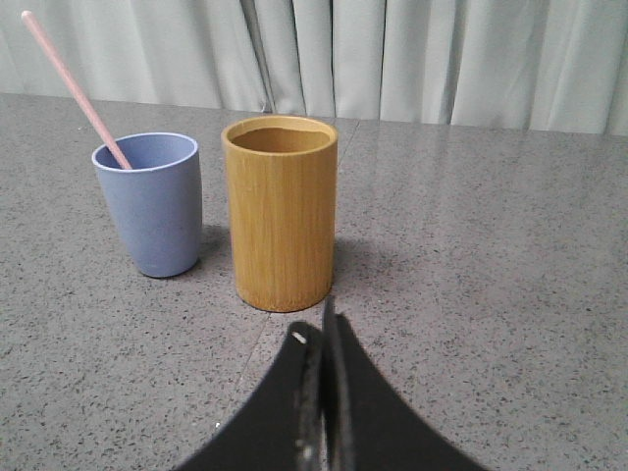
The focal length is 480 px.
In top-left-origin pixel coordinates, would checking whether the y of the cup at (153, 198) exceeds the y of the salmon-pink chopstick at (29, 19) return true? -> yes
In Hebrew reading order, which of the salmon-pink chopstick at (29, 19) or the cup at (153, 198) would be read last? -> the salmon-pink chopstick
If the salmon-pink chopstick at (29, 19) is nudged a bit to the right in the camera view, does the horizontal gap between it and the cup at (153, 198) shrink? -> yes
